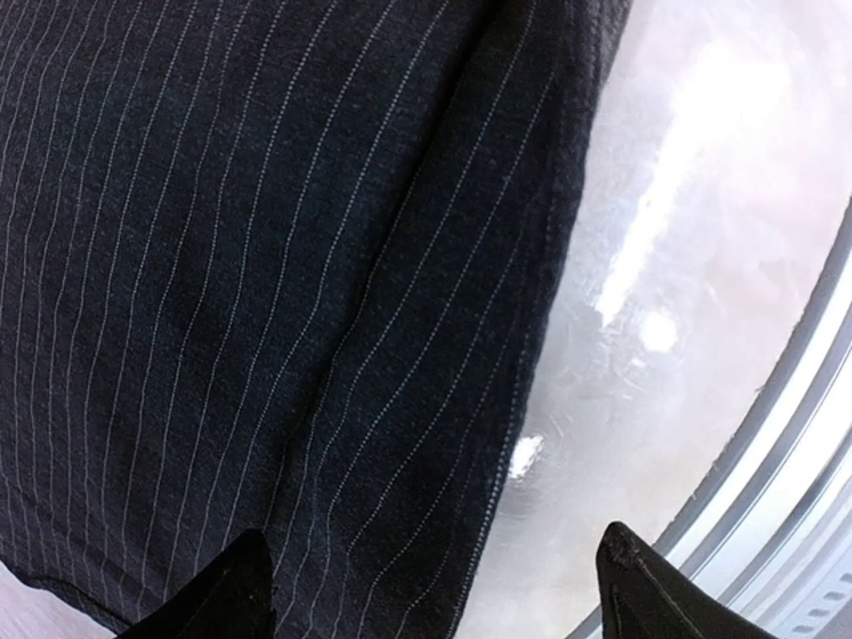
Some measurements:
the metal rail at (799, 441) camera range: 12cm
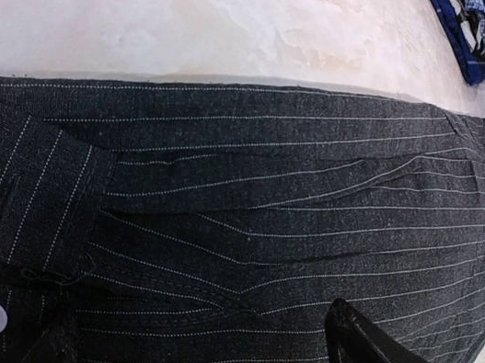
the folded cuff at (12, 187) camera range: 9cm
